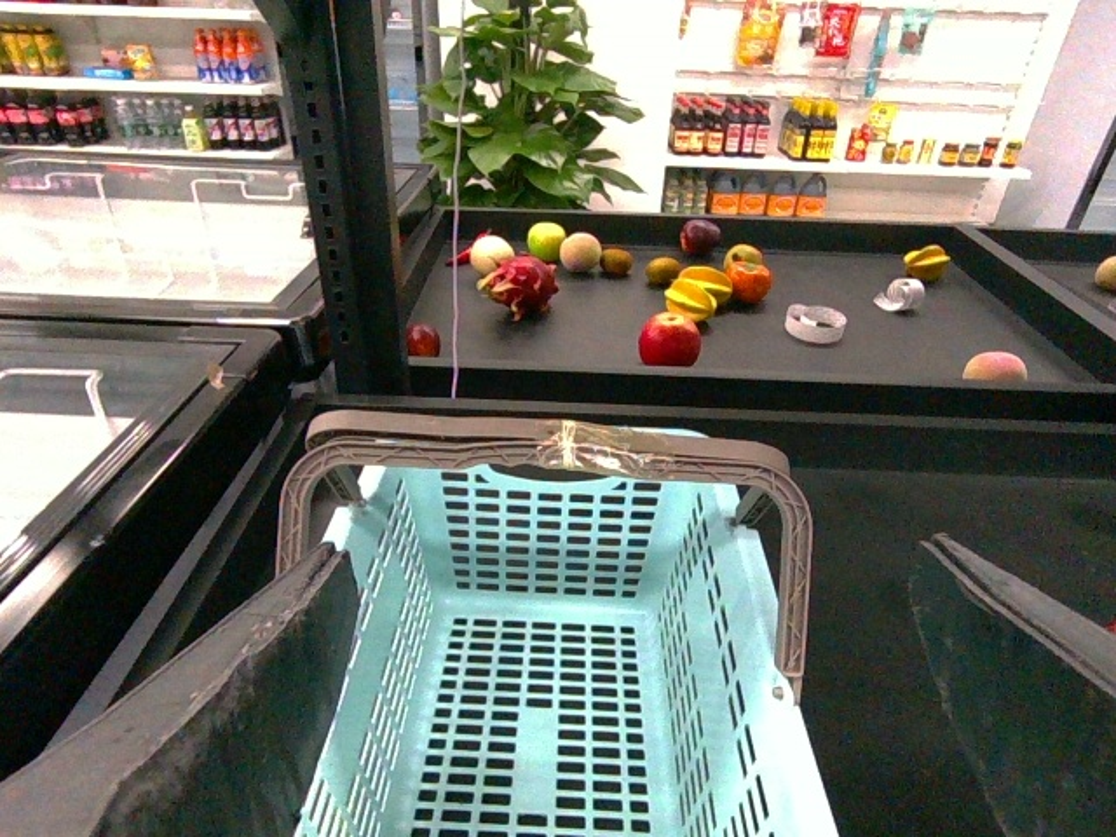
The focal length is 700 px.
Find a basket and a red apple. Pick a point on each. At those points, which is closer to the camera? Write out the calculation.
Basket: at (564, 672), depth ≈ 61.4 cm
Red apple: at (668, 339), depth ≈ 107.5 cm
Comparison: 61.4 < 107.5
Closer to the camera: basket
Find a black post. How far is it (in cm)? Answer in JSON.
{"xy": [335, 53], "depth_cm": 68.6}
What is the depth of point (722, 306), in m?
1.342
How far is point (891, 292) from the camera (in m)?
1.358
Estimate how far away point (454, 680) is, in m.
0.603
